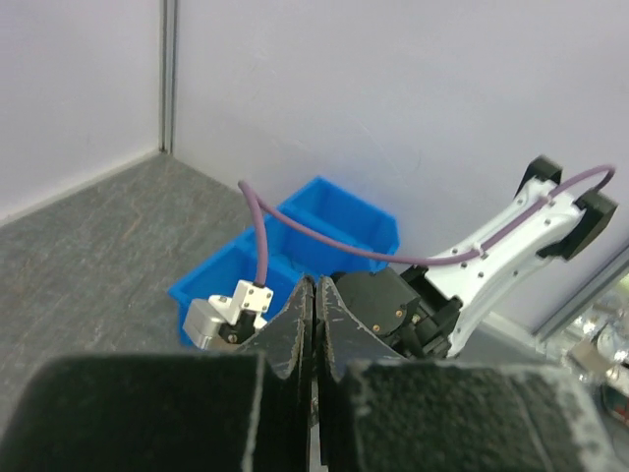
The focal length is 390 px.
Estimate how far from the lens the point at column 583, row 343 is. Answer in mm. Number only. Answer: 785
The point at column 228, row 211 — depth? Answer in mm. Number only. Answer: 880
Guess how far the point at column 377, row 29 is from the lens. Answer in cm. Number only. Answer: 68.4
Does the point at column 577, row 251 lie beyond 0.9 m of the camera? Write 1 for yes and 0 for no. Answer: 0
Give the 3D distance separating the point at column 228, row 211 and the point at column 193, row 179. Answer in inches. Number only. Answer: 5.5
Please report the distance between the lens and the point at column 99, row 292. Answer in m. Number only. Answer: 0.638
